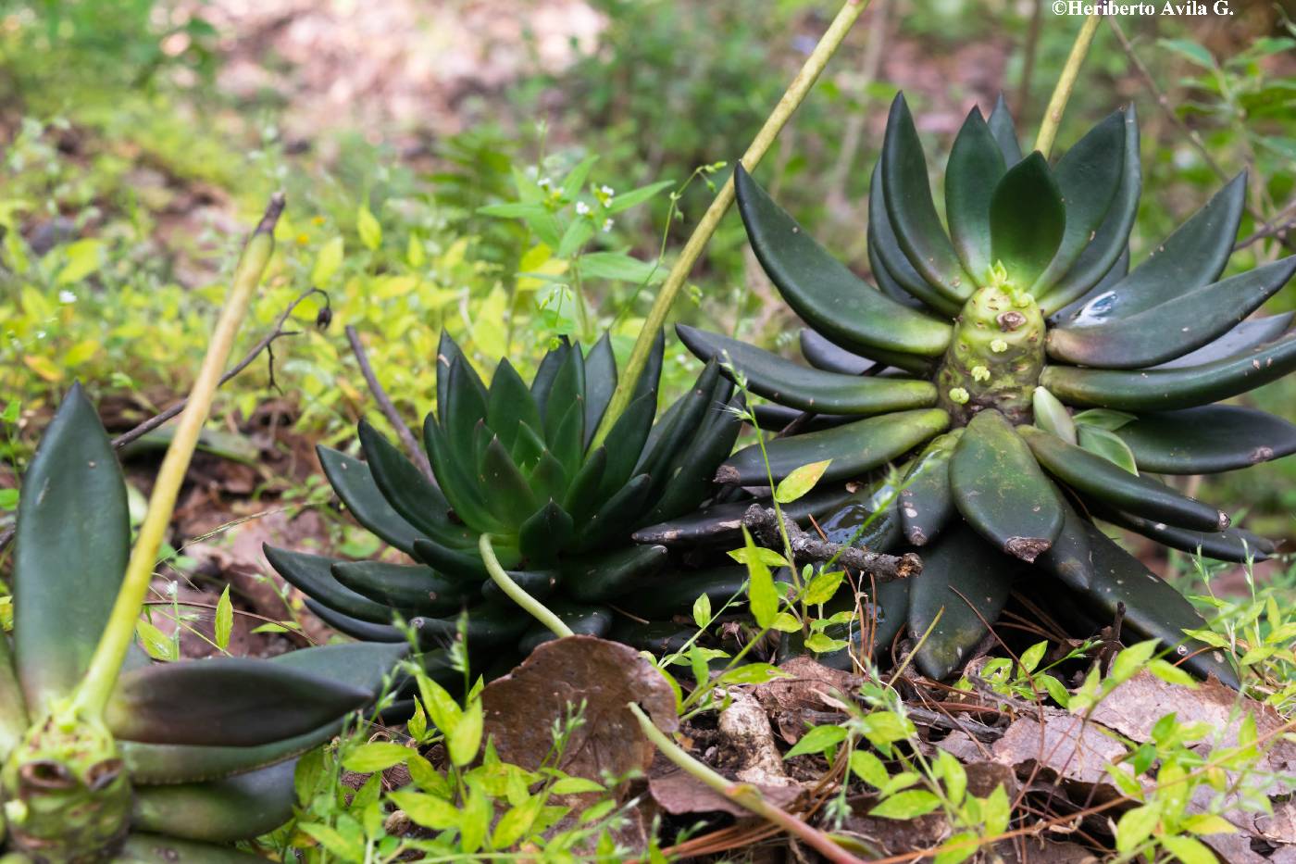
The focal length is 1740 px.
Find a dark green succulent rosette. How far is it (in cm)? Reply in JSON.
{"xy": [522, 502], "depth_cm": 82.1}
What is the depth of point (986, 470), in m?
0.814
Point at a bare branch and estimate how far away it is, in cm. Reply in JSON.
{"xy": [827, 547], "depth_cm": 79.2}
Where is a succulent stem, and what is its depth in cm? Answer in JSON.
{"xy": [174, 474], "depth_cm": 64.9}
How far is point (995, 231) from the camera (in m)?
0.873
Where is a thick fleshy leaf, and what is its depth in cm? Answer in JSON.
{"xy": [68, 550], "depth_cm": 69.5}
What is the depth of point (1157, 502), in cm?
77.4
